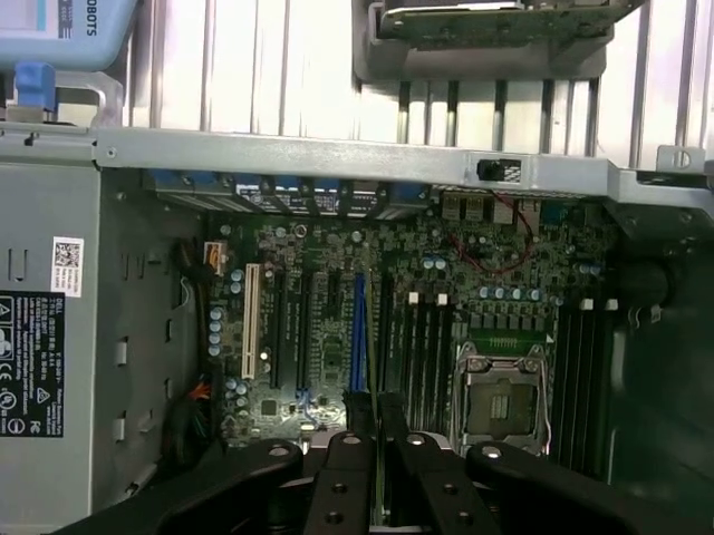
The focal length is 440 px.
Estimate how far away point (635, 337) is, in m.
0.33
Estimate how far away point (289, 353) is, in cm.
34.2
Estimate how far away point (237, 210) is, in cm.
31.8
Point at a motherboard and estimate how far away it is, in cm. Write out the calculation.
Location: (432, 305)
Edge pixels: (209, 315), (556, 323)
Size in the image = sqrt((556 - 209)^2 + (323 - 315)^2) = 347 px
Actual size ≈ 27.3 cm
Distance from the camera = focal length * actual size / size in the image = 440 * 27.3 / 347 = 34.6 cm
